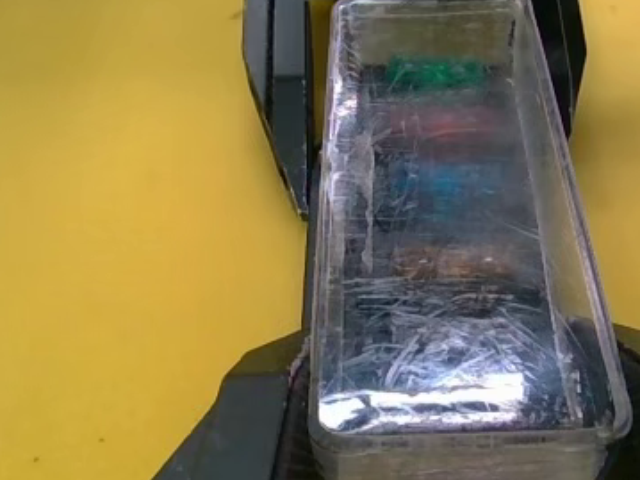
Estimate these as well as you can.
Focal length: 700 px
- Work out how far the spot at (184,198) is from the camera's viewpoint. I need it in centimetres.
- The spot at (184,198) sits about 16.1 cm away.
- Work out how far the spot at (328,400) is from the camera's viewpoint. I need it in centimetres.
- The spot at (328,400) sits about 7.8 cm away.
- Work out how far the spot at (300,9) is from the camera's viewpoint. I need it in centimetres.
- The spot at (300,9) sits about 16.8 cm away.
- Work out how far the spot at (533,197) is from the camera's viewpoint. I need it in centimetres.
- The spot at (533,197) sits about 10.3 cm away.
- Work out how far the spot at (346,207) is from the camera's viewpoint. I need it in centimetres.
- The spot at (346,207) sits about 10.5 cm away.
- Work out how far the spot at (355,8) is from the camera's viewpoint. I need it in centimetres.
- The spot at (355,8) sits about 12.9 cm away.
